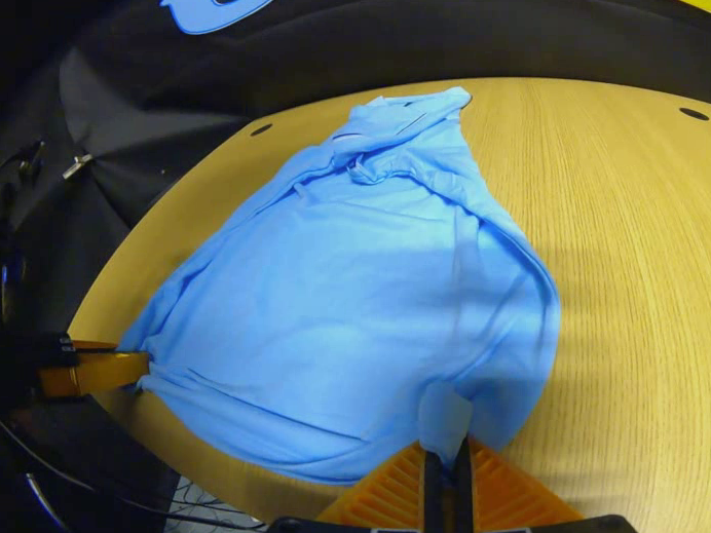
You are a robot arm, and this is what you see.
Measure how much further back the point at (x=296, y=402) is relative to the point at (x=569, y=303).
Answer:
2.2 cm
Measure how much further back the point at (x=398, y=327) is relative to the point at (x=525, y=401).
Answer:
5.6 cm
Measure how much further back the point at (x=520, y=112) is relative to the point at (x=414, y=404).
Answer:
18.8 cm
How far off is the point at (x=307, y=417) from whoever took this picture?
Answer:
15.6 cm
